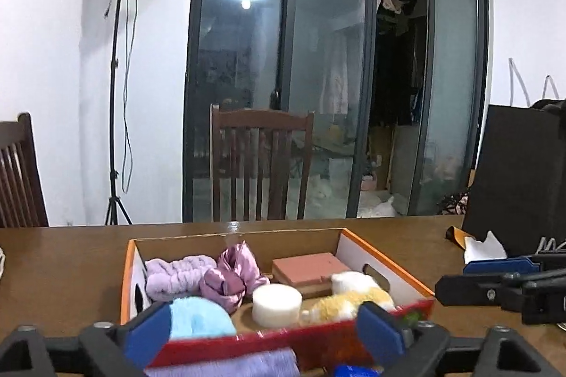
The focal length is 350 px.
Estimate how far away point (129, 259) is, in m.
0.402
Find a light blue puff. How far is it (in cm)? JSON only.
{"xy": [201, 318], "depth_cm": 36.2}
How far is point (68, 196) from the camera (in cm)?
156.5
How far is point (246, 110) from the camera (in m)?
1.296
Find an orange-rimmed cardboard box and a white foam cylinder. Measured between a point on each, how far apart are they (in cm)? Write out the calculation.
Orange-rimmed cardboard box: pixel (390, 264), depth ≈ 44.0 cm
White foam cylinder: pixel (278, 304), depth ≈ 41.1 cm
Offset across the image ≈ 15.4 cm
Depth offset = 44.0 − 41.1 = 2.9 cm
Total distance = √(offset across the image² + depth offset²) = √(15.4² + 2.9²) = 15.7 cm
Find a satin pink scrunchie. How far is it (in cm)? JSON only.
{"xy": [234, 274], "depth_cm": 44.0}
